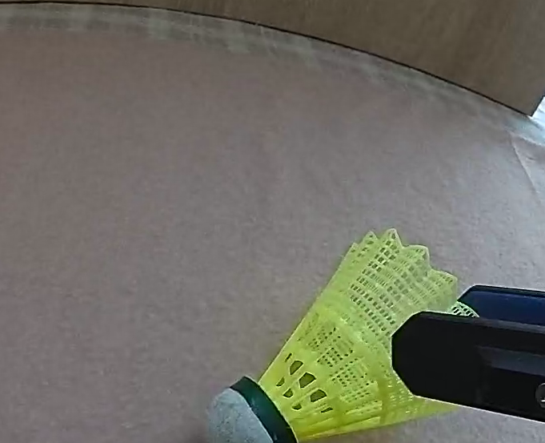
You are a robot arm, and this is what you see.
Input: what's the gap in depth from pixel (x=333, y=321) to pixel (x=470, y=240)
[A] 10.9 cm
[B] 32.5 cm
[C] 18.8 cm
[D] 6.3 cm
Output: A
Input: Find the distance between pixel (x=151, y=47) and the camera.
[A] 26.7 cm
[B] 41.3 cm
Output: A
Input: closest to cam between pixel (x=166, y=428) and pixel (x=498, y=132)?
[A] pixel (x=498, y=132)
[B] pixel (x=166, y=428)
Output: B
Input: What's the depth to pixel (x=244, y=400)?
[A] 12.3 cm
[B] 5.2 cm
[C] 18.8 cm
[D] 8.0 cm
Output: A
